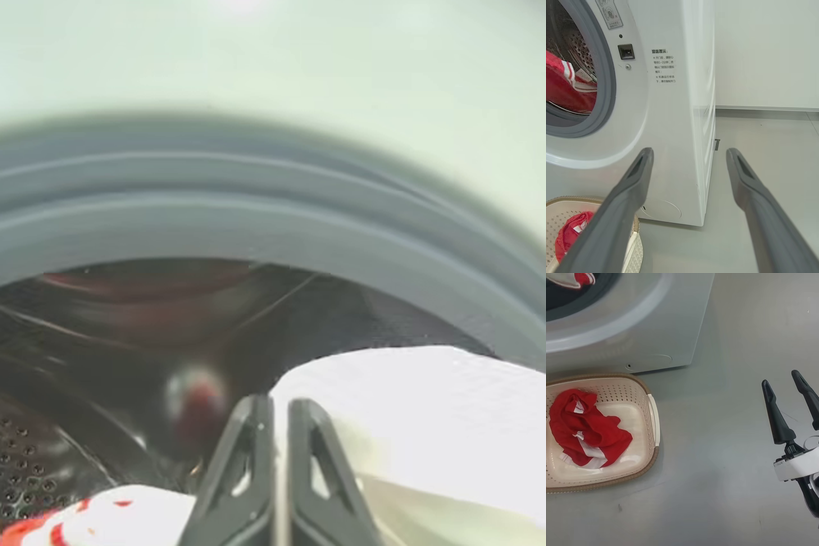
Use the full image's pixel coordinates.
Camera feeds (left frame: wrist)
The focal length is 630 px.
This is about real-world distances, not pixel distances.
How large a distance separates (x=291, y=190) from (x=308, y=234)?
0.036ft

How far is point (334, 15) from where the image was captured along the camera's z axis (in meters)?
0.15

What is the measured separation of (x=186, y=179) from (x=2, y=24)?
2.06 inches

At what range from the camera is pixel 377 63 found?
0.15 m

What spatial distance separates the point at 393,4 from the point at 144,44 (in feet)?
0.19

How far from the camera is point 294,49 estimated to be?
0.15 meters

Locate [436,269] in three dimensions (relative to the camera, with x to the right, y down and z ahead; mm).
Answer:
(40, 0, 154)

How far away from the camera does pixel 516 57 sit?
152 mm

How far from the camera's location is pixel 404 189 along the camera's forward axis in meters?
0.15

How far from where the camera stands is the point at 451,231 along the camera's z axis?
0.15m

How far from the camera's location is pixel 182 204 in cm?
14.9

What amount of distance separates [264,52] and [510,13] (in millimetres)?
59

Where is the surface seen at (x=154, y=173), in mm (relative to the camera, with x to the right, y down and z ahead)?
(-27, -23, 150)

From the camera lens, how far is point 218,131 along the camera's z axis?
15.1 centimetres
